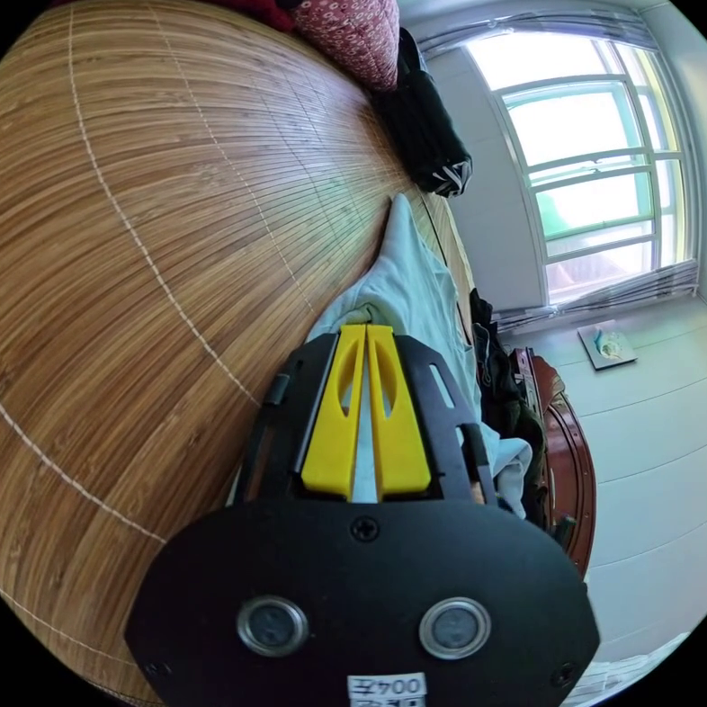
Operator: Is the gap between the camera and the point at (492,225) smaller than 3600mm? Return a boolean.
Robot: True
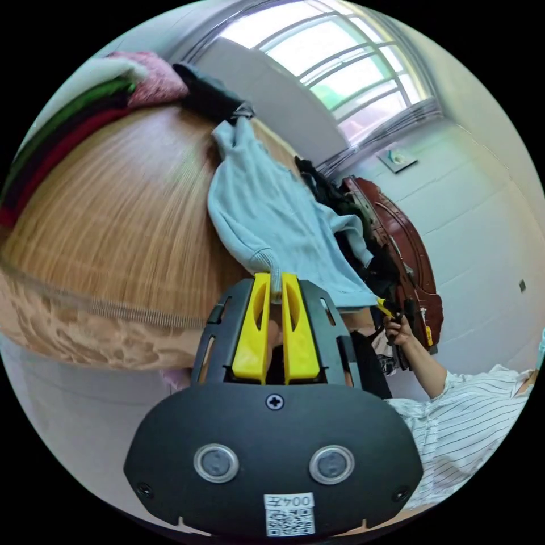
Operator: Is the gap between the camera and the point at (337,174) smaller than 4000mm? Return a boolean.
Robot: True
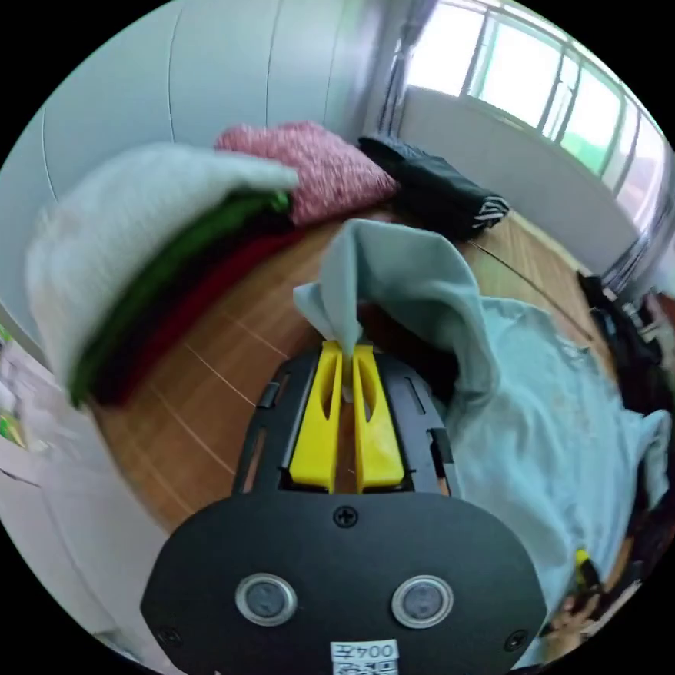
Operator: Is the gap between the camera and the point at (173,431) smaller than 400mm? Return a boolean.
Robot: True
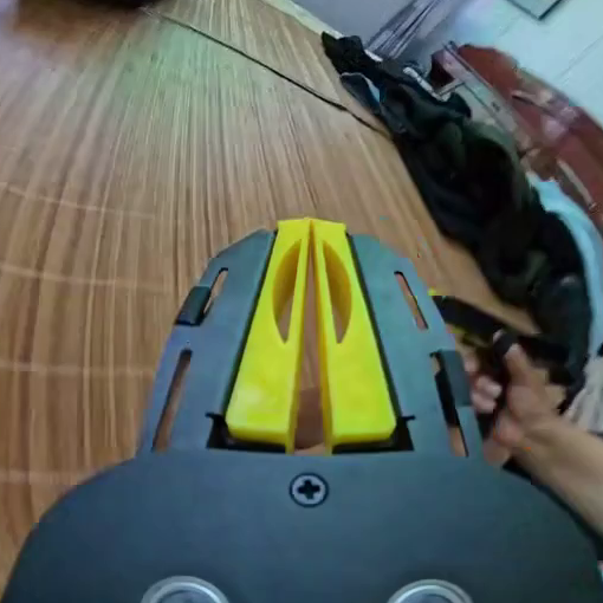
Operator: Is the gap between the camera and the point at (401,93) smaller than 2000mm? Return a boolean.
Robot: True
